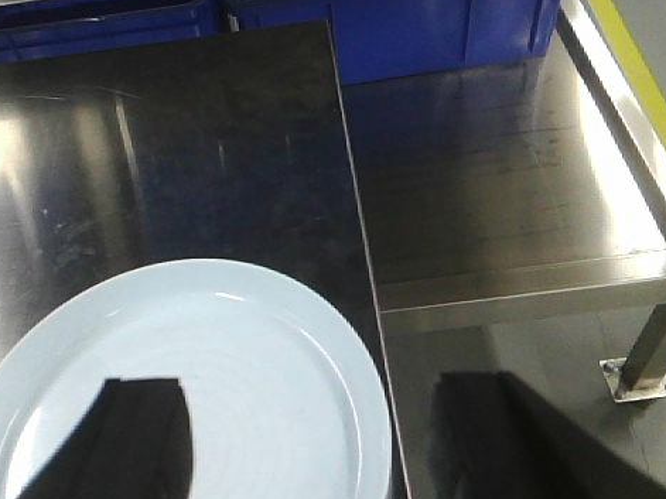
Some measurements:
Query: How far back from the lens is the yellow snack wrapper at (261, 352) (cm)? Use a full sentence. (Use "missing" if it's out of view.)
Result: missing
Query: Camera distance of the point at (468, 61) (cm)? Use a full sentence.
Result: The camera is separated from the point at (468, 61) by 110.9 centimetres.
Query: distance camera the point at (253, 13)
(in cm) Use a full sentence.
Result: Relative to the camera, the point at (253, 13) sits at a depth of 96.1 centimetres.
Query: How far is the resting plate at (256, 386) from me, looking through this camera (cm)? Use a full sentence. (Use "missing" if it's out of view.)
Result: Measured from the camera, the resting plate at (256, 386) is 31.8 centimetres away.
